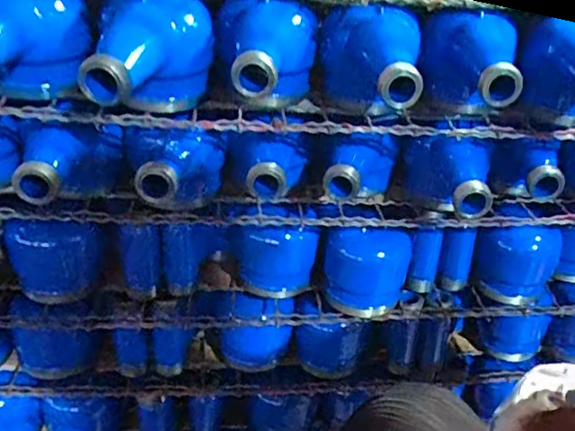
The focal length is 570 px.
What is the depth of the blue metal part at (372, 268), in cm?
58.0
